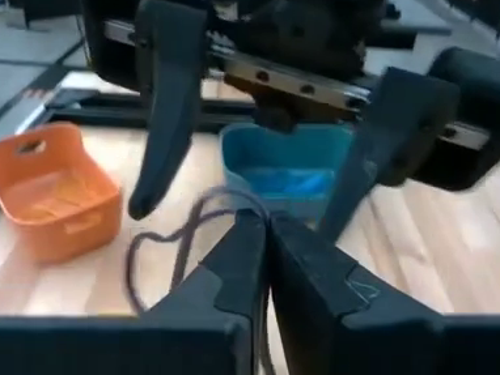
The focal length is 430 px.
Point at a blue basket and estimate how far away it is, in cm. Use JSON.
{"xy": [283, 165], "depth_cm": 50.2}
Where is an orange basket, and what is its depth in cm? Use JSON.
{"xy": [56, 191], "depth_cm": 45.9}
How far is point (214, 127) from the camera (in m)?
0.578
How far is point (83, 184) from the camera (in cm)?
46.4
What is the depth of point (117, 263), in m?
0.382
